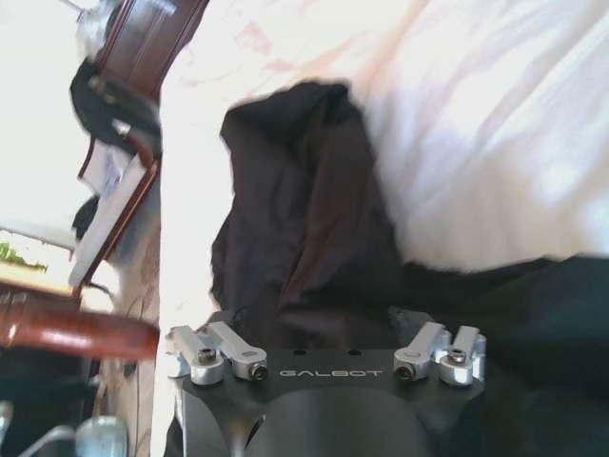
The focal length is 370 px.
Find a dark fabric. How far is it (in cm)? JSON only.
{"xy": [86, 213], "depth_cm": 370.7}
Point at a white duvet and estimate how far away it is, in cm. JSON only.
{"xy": [481, 95], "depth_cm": 32.5}
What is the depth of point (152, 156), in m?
2.930
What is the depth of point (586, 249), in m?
0.229
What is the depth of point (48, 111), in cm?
319.3
